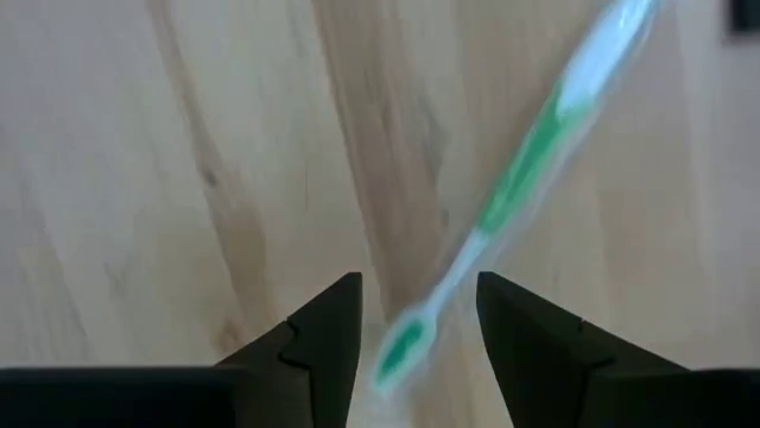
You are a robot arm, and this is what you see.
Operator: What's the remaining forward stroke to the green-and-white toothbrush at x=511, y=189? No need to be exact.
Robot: 4 centimeters
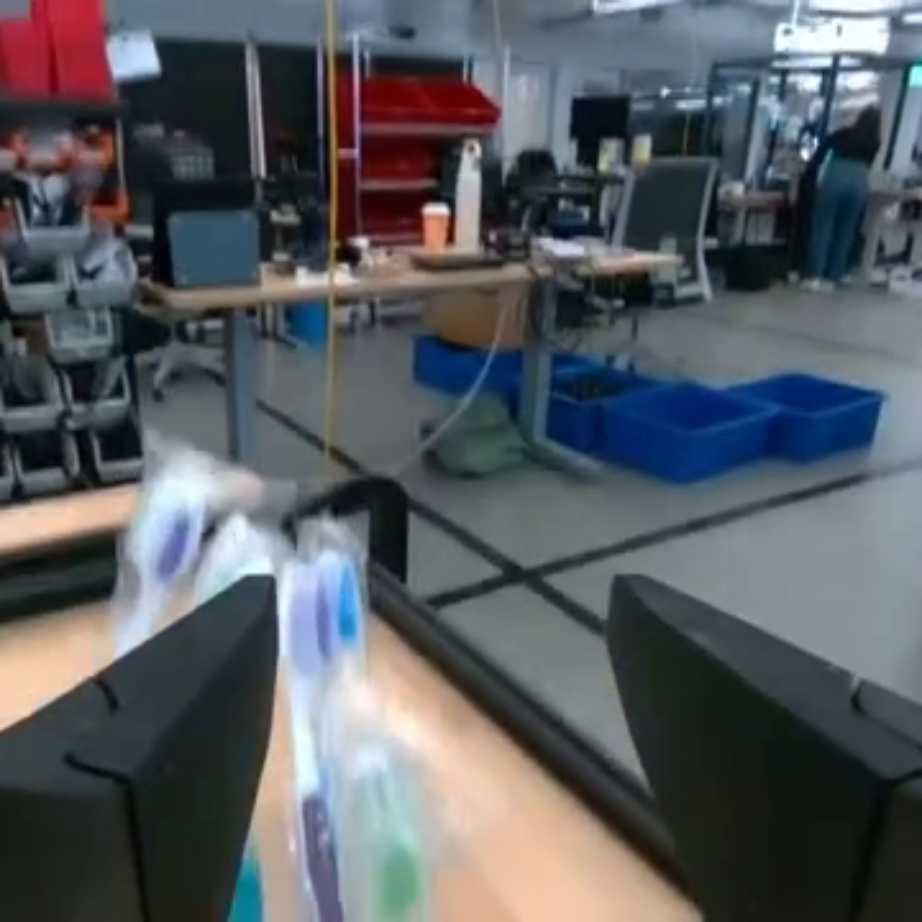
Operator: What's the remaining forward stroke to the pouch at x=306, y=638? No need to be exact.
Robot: 11 centimeters
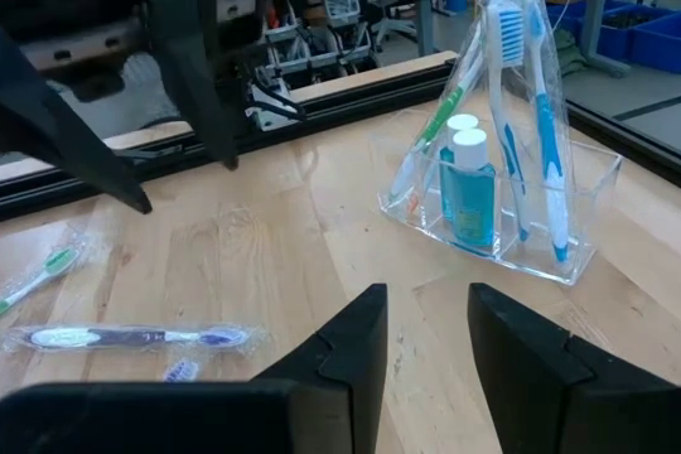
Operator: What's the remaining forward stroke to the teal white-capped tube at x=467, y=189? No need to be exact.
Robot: 18 centimeters
